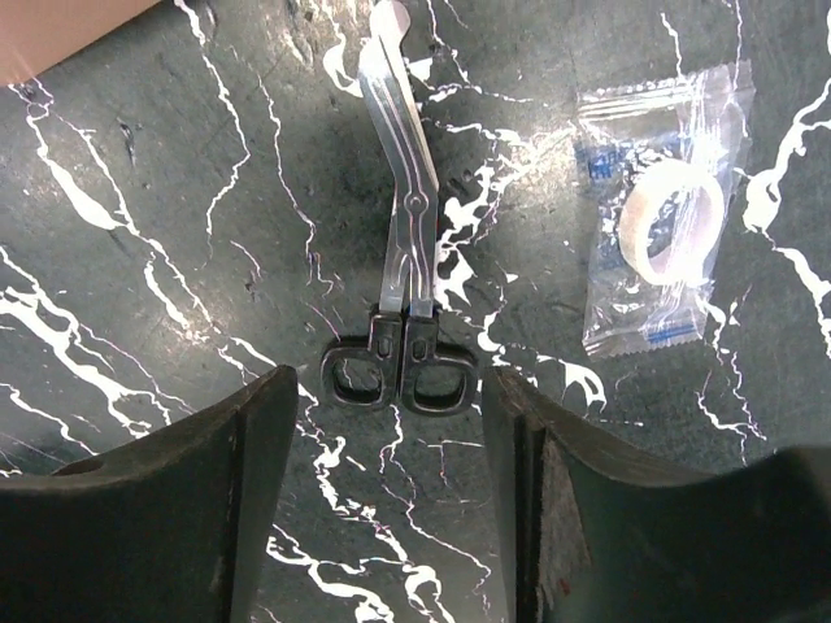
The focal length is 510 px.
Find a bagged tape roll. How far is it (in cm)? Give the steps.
Pixel: (679, 262)
Edges: (647, 280), (694, 165)
Apparent size = sqrt((694 - 647)**2 + (280 - 165)**2) = 124 px
Physical size ~ 3.7 cm
Distance from the camera = focal length * physical size / apparent size = 510 * 3.7 / 124 = 15.2 cm
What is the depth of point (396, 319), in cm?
19.0
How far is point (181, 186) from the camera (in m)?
0.167
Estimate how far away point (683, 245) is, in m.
0.159
